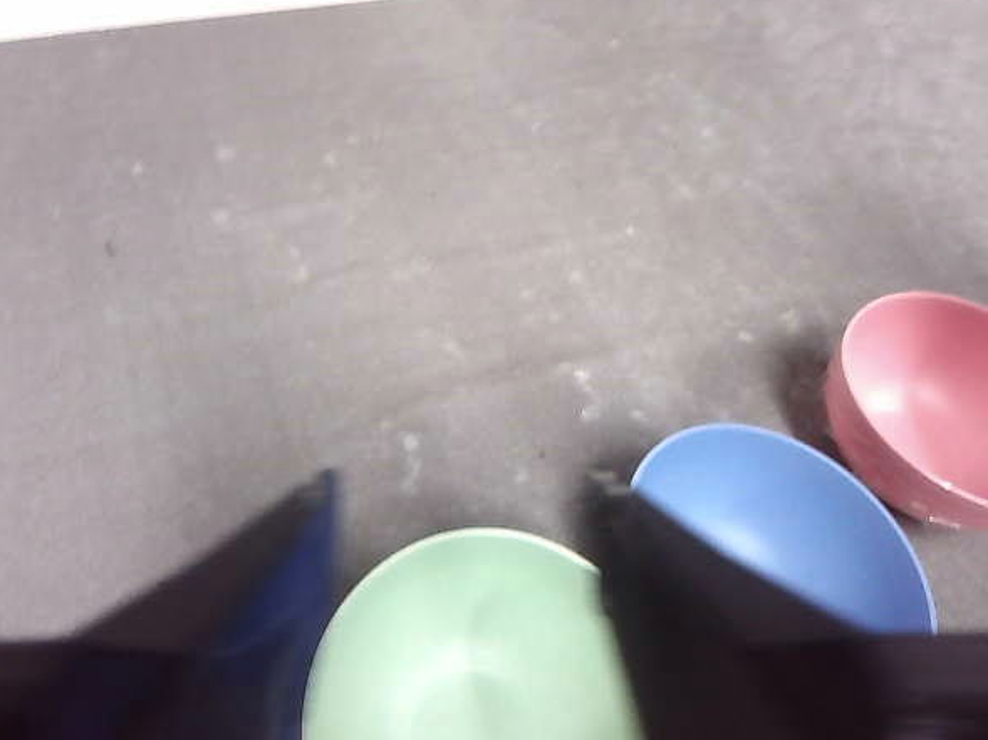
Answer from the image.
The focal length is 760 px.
Taken left-right from the claw, the blue bowl at pixel (755, 492) is located 16.2 cm to the right.
Viewed through the wrist-mounted camera, the green bowl at pixel (475, 638) is displaced vertically from the gripper's boresight by 20.2 cm down.
The green bowl at pixel (475, 638) is at a depth of 38.1 cm.
The lateral offset of the green bowl at pixel (475, 638) from the gripper fingertips is 0.6 cm to the right.
